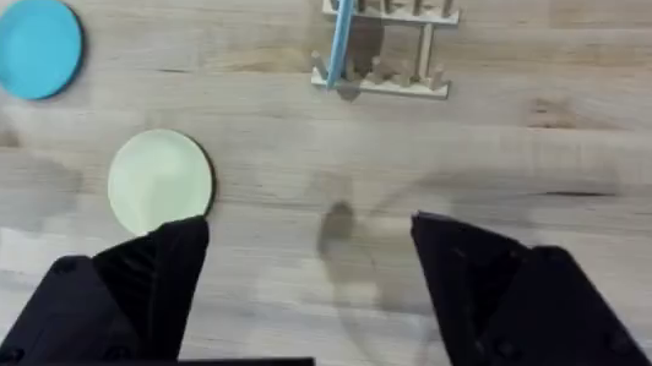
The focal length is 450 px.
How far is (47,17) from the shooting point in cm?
48.4

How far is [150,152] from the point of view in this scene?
464mm

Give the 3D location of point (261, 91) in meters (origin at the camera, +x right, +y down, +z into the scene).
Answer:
(-0.065, -0.093, 0.452)

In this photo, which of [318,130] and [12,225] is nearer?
[318,130]

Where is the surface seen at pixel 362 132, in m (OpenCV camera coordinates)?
(0.034, -0.049, 0.436)

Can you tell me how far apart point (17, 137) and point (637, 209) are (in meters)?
0.626

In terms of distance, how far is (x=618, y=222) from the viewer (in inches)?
15.79

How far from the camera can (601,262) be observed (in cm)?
40.1

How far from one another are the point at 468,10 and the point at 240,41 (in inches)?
8.78

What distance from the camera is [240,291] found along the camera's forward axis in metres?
0.444

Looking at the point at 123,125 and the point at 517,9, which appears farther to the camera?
the point at 123,125

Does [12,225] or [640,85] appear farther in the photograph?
[12,225]

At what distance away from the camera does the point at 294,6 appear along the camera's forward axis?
452 mm

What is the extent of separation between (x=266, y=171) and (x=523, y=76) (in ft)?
0.841

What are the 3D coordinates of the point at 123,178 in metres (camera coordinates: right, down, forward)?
(-0.216, -0.005, 0.468)

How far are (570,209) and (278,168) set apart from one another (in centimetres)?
26.9

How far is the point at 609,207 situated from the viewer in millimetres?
403

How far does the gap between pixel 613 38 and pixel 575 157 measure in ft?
0.362

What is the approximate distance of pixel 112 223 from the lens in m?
0.467

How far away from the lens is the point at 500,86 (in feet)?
1.381

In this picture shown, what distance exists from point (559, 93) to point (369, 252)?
0.224 m
